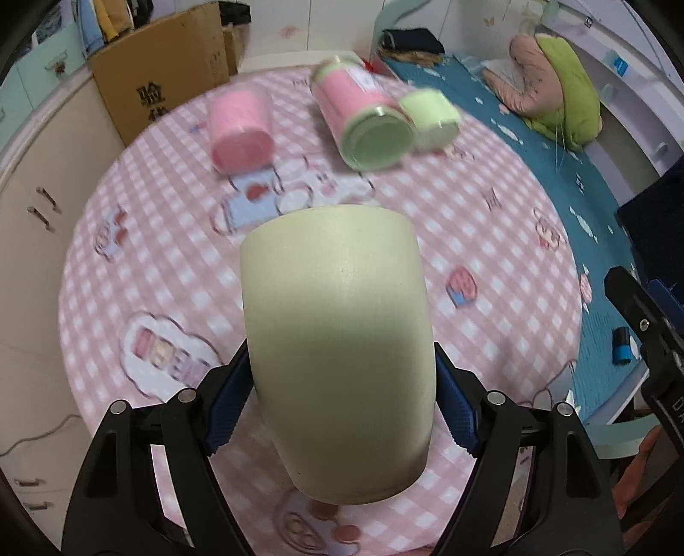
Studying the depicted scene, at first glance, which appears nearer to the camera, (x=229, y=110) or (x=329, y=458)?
(x=329, y=458)

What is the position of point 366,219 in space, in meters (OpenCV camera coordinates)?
(0.008, -0.018, 0.085)

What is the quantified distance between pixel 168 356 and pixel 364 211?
0.16 meters

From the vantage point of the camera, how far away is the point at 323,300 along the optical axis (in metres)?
0.08

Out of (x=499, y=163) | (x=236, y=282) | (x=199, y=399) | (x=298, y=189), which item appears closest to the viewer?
(x=199, y=399)

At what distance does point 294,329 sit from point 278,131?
0.795 feet

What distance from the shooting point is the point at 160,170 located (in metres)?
0.21

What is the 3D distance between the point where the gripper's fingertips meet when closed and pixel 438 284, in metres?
0.09

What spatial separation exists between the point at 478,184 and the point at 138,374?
0.34m

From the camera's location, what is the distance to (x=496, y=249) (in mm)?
200

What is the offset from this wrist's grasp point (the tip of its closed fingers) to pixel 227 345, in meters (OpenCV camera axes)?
(-0.073, 0.010, 0.022)

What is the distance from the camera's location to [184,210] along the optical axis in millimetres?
193

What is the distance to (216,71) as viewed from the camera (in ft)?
2.21

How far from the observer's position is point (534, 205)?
9.18 inches

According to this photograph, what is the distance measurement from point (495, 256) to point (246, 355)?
0.662 ft

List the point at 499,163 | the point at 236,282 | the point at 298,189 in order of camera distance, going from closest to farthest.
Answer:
1. the point at 236,282
2. the point at 298,189
3. the point at 499,163

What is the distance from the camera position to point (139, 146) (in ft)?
0.76

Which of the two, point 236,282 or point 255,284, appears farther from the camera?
point 236,282

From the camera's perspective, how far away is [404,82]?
0.91 m

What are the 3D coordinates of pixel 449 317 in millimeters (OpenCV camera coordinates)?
(75, 29, 172)

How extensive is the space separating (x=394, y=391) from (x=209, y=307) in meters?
0.14

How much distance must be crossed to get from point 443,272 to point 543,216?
16.9 cm

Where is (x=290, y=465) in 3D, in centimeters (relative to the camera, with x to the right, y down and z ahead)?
(-2.1, 7.6, 8.3)

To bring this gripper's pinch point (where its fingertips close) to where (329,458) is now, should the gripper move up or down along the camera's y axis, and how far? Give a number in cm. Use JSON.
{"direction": "down", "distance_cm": 2.8}

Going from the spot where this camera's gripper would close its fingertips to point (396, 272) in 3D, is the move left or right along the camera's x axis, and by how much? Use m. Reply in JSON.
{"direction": "right", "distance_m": 0.018}

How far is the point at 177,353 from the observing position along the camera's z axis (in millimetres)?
145

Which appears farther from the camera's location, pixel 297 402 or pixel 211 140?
pixel 211 140
